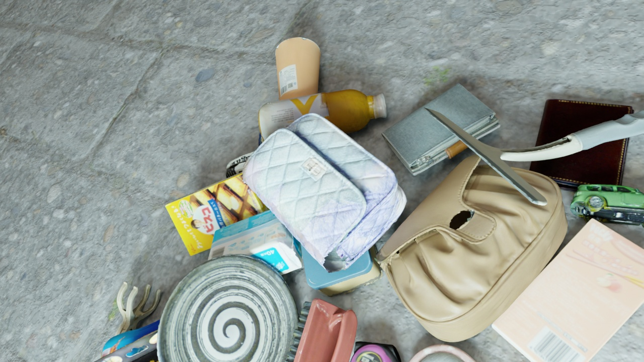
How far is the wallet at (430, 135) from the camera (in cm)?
62.6
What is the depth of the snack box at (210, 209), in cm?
68.5
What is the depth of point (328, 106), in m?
0.660
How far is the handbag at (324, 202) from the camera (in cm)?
56.6
